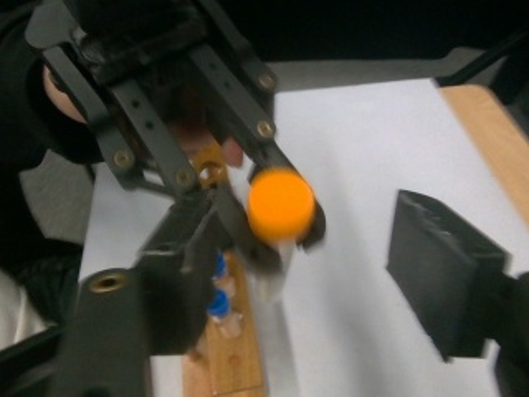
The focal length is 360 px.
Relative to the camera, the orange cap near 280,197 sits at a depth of 112 millimetres.
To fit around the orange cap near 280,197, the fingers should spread 20 millimetres.
